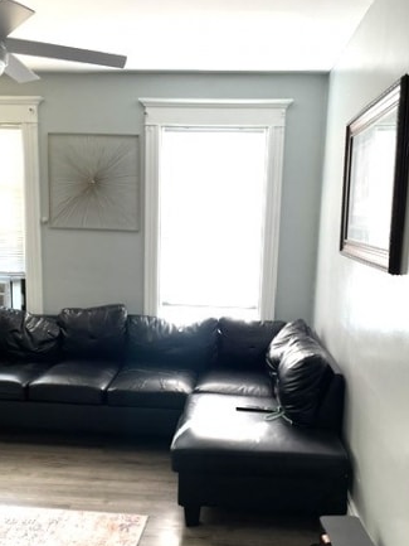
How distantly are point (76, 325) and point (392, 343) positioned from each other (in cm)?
278

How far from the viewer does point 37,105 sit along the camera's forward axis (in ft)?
14.9

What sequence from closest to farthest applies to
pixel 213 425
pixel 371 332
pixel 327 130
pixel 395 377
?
pixel 395 377, pixel 371 332, pixel 213 425, pixel 327 130

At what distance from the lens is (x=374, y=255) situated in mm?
2420

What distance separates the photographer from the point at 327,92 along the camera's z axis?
437 cm

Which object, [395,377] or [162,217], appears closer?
[395,377]

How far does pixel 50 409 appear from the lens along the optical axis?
372 centimetres

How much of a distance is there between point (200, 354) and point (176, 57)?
2150 mm

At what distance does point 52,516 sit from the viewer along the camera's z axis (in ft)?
9.38

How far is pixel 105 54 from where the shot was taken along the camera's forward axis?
2.65 m

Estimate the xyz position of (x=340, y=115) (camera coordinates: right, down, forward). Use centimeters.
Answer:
(88, -101, 374)

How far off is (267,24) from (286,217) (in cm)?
161

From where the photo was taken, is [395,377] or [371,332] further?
[371,332]

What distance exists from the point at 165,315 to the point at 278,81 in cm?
205

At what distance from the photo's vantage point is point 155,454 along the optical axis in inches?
145

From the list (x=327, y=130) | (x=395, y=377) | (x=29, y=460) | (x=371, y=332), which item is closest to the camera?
(x=395, y=377)

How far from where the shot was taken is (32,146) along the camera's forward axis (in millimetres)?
4574

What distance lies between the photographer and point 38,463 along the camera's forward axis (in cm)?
350

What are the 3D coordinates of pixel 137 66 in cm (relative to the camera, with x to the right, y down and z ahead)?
(-50, -153, 427)

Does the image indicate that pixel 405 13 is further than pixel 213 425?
No

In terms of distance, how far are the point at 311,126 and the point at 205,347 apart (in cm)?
189

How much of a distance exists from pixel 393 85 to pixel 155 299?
2805 mm

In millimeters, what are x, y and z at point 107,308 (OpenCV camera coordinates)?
(-779, 284, 4449)
